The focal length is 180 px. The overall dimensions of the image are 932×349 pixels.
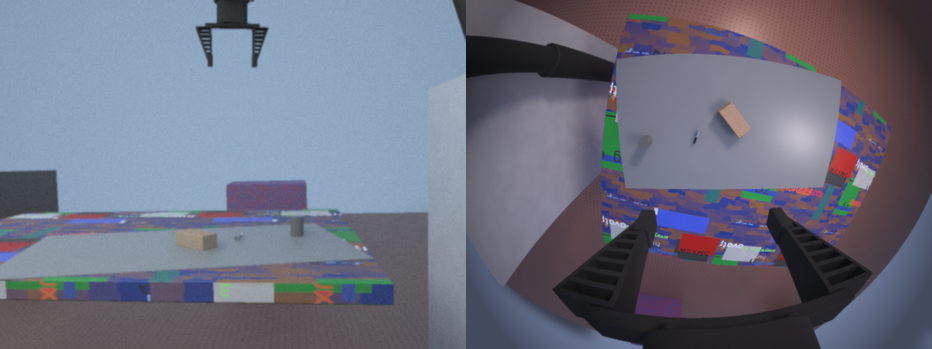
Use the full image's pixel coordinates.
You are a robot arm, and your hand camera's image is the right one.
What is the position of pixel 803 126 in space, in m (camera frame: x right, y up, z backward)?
(0.254, 0.116, -0.388)

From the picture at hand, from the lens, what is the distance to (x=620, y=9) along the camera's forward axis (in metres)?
0.678

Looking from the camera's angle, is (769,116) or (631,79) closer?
(631,79)

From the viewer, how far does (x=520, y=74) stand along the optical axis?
233mm

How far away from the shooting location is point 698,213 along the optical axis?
0.477m

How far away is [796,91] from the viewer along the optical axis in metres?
0.354

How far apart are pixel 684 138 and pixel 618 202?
0.812ft

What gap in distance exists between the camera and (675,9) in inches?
27.90

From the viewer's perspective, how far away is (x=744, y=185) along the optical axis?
0.445 m

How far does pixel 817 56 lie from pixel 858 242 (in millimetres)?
2097

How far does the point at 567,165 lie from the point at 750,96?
654 mm

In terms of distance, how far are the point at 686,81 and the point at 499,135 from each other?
0.443m

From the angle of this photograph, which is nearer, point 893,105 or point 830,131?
point 830,131

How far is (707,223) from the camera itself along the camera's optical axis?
49.1 centimetres

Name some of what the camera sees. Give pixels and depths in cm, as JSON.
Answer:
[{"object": "box", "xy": [733, 119], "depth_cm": 35.7}, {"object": "cylinder", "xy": [645, 143], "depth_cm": 35.9}, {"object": "bolt", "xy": [697, 136], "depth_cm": 38.6}]

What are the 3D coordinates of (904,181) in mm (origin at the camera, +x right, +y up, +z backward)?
(2514, -85, -1228)

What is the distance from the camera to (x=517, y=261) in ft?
0.986

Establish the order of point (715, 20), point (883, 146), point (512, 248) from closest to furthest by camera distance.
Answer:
point (512, 248)
point (883, 146)
point (715, 20)
